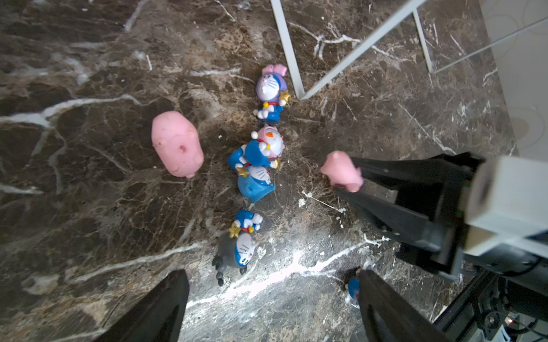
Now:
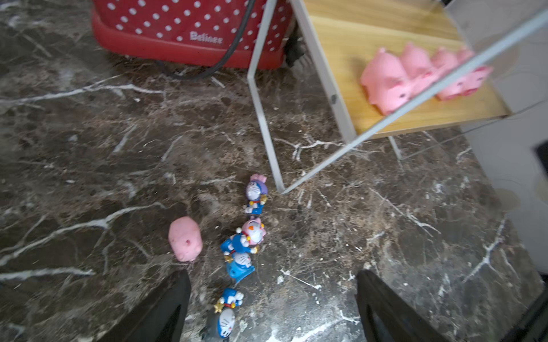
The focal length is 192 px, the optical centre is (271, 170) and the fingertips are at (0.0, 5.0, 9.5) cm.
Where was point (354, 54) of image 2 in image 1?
out of view
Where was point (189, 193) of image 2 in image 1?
[175, 87]
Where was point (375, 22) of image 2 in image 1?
out of view
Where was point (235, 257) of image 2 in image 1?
[251, 171]
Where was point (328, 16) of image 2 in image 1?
out of view
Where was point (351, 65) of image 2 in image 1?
out of view
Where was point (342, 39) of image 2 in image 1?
out of view
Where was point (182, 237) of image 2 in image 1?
[174, 140]
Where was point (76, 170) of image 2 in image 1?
out of view
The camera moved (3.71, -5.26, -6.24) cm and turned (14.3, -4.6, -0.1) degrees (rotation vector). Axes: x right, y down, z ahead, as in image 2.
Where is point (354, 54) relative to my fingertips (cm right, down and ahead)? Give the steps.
Same point in image 1: out of view, so can't triangulate
Depth: about 18.3 cm
Right of the camera: about 7.9 cm
Down from the camera: about -10.5 cm
From the fingertips = (right, down, depth) - fingertips = (7.9, -10.5, 18.3) - (0.0, 5.0, 9.5) = (7.9, -15.5, 8.8) cm
Between the fingers? no
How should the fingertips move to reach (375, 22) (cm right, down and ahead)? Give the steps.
Same point in image 1: out of view, so can't triangulate
Depth: about 21.7 cm
Right of the camera: about 11.7 cm
Down from the camera: about -15.8 cm
From the fingertips = (right, down, depth) - fingertips = (11.7, -15.8, 21.7) - (0.0, 5.0, 9.5) = (11.7, -20.8, 12.2) cm
Between the fingers? no
